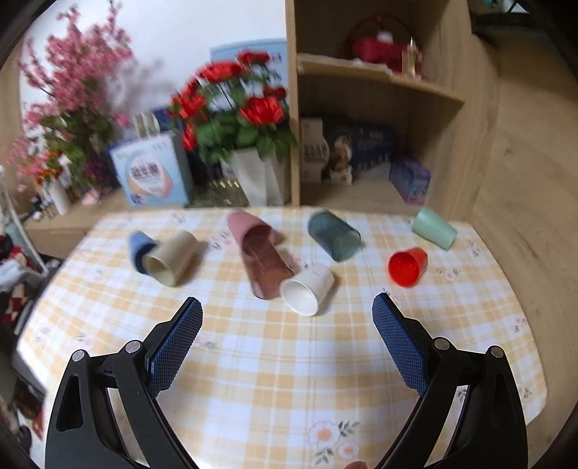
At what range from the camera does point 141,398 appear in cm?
4.3

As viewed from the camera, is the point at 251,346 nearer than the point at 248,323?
Yes

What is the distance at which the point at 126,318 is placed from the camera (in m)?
0.314

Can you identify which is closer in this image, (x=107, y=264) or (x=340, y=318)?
(x=340, y=318)

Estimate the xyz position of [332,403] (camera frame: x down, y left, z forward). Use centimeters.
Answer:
(20.5, -5.9, 22.0)

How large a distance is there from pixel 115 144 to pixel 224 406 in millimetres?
1143

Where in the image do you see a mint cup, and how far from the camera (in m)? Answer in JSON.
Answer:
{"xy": [433, 228], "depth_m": 0.422}

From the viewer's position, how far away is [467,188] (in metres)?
0.457

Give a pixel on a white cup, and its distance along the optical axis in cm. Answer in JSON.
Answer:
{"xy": [307, 290], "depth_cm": 32.4}

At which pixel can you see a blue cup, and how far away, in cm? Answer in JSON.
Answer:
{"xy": [138, 249], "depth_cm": 36.5}

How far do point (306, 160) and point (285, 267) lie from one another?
0.464 m

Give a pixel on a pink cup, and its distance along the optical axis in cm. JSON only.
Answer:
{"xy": [244, 224], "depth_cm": 41.0}

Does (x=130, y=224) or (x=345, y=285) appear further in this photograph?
(x=130, y=224)

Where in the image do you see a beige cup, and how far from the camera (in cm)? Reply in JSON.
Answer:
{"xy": [169, 260], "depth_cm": 35.2}

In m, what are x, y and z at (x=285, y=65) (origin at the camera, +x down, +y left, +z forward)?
(-0.557, -0.003, 0.552)

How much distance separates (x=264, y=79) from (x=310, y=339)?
0.486 meters

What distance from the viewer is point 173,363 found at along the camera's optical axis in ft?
0.246

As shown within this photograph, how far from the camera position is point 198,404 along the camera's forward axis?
0.217 meters

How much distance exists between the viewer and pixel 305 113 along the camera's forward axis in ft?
2.210

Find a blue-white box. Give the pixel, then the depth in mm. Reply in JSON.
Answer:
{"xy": [151, 177], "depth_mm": 618}

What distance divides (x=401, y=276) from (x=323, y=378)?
0.229 meters

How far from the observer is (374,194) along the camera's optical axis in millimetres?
675

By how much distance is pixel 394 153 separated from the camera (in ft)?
2.300
